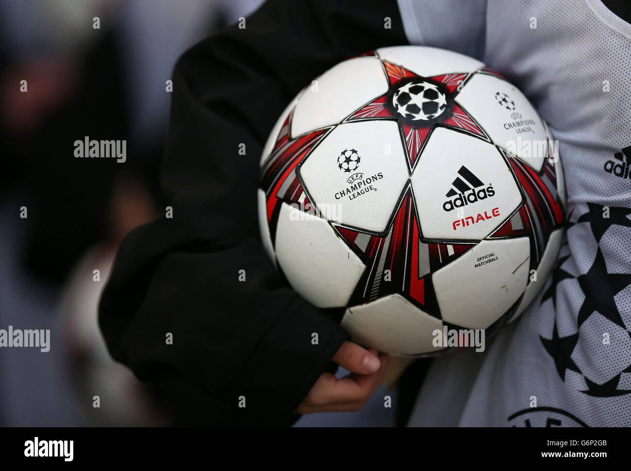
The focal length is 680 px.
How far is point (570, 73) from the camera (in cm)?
49.2
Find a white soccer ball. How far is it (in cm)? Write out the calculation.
Position in the image: (412, 197)
Opposite edges: (298, 96), (530, 301)
Apparent span = √((530 - 298)² + (301 - 96)²) = 310 px
Physical span ≈ 22.0 cm
Depth = focal length · physical span / apparent span = 680 · 22.0 / 310 = 48.3 cm
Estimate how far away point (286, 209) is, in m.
0.502
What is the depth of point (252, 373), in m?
0.506
